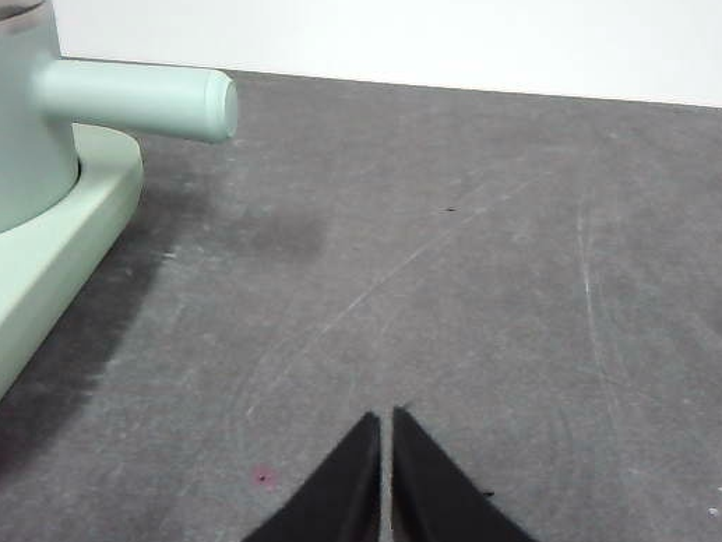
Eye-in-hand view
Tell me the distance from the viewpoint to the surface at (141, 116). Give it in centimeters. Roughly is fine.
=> It's about 28 centimeters away.
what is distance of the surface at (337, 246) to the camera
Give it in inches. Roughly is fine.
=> Approximately 16 inches.
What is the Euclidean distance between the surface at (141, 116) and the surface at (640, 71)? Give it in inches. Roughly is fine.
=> ~23 inches
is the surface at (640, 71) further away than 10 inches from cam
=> yes
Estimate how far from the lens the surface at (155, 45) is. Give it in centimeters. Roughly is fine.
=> 68 centimeters from the camera.
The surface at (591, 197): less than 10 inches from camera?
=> no
